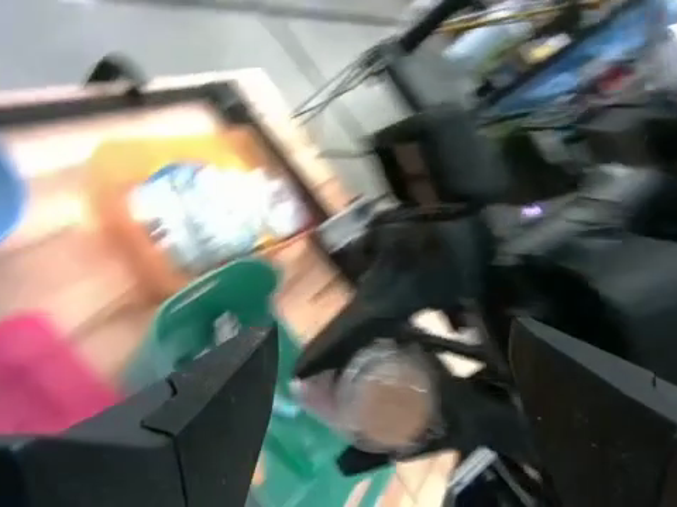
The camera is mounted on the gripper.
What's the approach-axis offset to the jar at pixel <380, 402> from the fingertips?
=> 3.6 cm
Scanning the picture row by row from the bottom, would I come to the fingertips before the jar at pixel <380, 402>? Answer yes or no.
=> No
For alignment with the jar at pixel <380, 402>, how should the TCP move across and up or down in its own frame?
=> 0.2 cm left, then 4.6 cm down
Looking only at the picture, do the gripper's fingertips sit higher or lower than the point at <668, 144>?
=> Lower
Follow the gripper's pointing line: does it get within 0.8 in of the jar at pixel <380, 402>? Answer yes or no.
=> No
